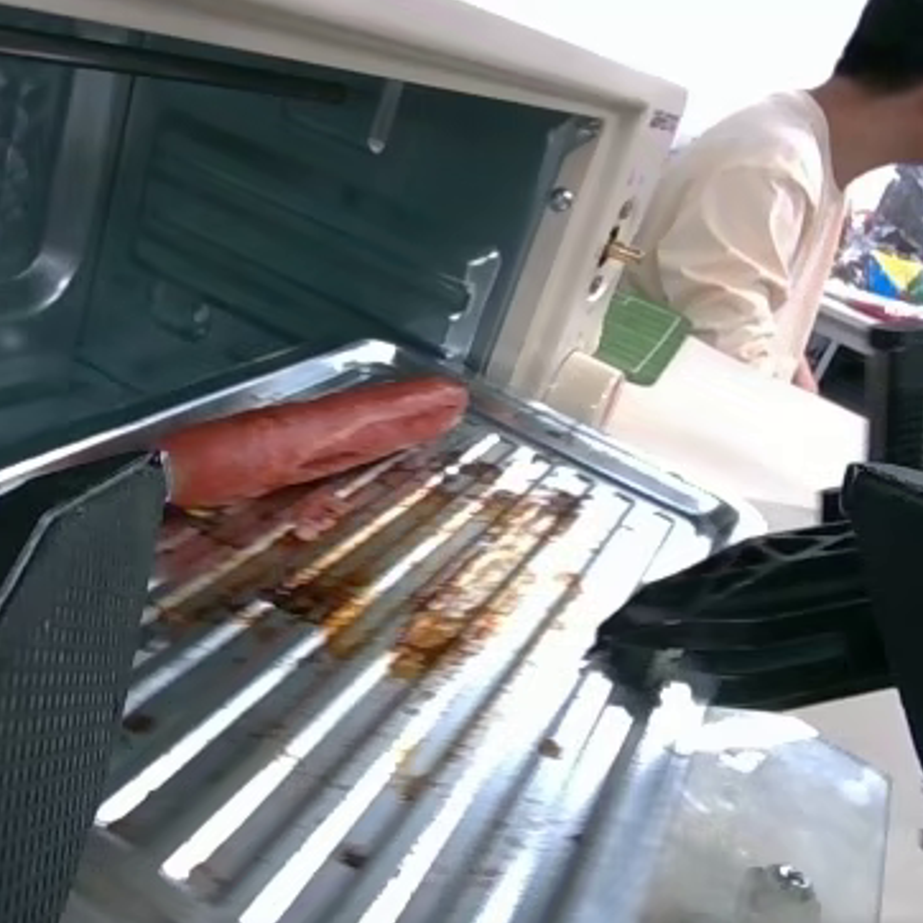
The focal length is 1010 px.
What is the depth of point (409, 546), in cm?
28.0
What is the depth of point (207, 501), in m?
0.264
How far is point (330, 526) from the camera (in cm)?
27.8
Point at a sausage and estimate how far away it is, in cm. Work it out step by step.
Pixel: (246, 455)
Opposite edges: (306, 401), (325, 476)
Size in pixels = √((325 − 306)² + (476 − 401)²) = 77 px
True size ≈ 2.2 cm
Distance = focal length × true size / size in pixels = 1010 × 2.2 / 77 = 28.9 cm
